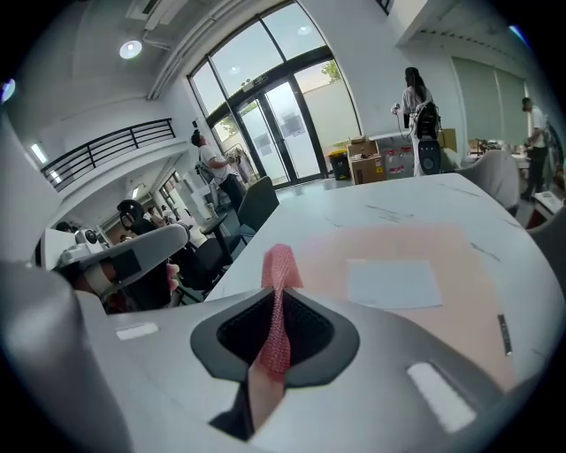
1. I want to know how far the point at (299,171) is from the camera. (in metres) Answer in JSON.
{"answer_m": 3.07}
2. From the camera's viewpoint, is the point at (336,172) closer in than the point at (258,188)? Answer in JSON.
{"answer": false}
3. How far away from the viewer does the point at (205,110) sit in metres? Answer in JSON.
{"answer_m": 2.73}
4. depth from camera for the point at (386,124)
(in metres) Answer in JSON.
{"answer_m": 1.63}
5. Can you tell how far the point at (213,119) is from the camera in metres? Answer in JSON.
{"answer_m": 2.84}
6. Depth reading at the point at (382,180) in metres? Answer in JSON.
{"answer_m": 1.64}
